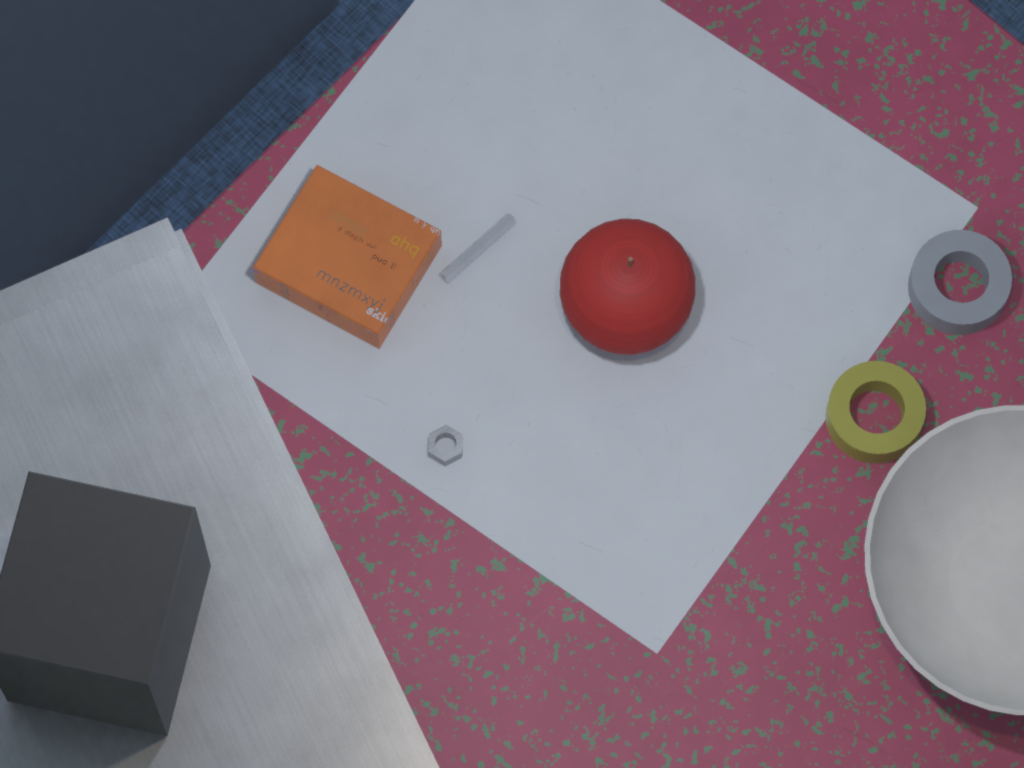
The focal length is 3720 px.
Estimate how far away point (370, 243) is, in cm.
215.1
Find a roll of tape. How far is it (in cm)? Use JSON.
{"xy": [889, 385], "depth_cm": 213.9}
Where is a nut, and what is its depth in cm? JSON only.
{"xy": [449, 434], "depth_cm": 213.7}
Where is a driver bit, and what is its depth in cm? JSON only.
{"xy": [477, 247], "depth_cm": 217.3}
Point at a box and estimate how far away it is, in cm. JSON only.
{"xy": [100, 602], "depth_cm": 153.1}
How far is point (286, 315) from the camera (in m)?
2.167
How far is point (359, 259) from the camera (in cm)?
214.8
